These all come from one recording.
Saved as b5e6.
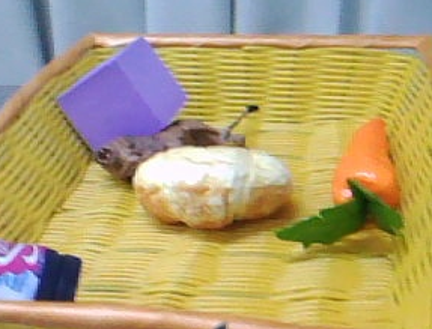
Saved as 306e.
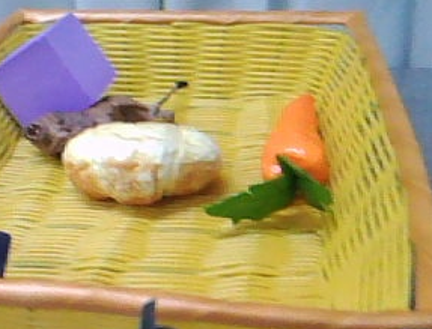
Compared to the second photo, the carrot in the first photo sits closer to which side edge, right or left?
right
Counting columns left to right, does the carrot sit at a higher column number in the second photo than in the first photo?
no
